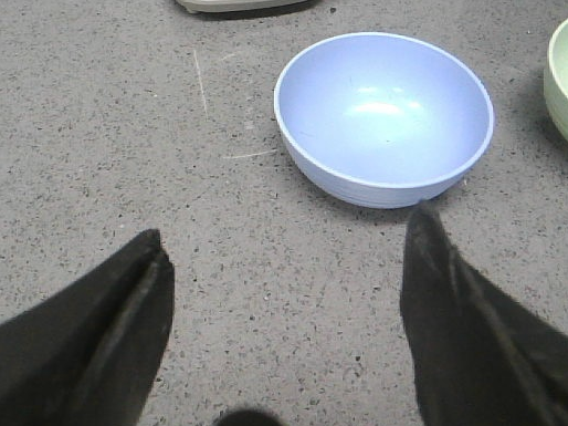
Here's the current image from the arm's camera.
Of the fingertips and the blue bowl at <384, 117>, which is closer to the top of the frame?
the blue bowl at <384, 117>
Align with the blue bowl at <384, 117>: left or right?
right
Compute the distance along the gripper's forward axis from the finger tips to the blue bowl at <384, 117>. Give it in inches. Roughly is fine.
11 inches
